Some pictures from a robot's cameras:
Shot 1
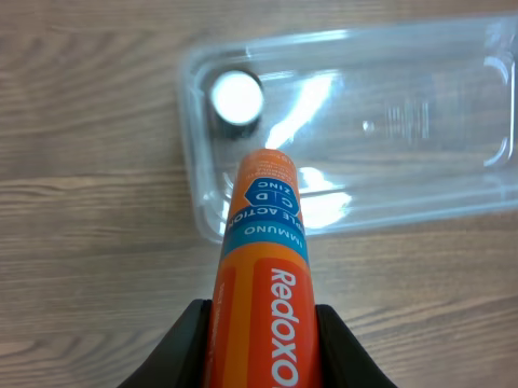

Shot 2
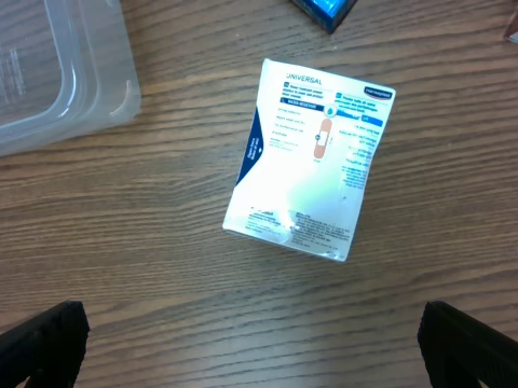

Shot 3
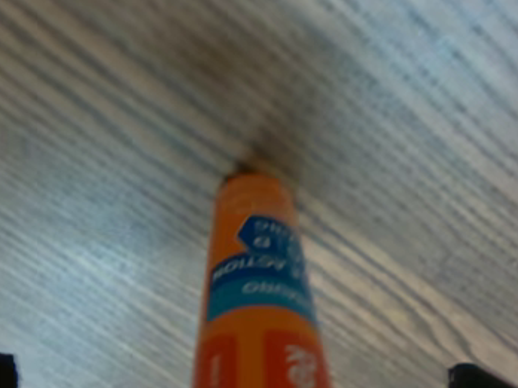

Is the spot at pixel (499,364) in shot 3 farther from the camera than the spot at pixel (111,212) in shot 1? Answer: No
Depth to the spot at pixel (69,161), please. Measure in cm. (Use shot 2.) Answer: 26.9 cm
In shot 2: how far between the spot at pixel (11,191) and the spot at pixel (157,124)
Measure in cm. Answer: 13.7 cm
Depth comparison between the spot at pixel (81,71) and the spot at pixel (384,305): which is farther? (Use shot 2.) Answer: The spot at pixel (384,305)
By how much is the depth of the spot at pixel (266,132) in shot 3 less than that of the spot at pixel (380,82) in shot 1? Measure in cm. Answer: 17.8 cm
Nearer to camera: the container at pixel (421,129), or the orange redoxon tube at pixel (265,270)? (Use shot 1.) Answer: The orange redoxon tube
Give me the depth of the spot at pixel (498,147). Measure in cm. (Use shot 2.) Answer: 23.5 cm
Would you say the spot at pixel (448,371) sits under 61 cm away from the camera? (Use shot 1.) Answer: Yes
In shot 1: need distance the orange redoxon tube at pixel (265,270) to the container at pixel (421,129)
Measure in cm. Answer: 31.0 cm
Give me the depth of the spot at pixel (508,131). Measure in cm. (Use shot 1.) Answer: 35.0 cm
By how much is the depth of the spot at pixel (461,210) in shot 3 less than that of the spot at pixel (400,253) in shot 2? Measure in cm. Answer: 8.5 cm
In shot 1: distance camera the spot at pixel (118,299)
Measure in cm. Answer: 34.8 cm
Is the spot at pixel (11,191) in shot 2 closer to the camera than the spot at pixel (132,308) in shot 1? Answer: Yes
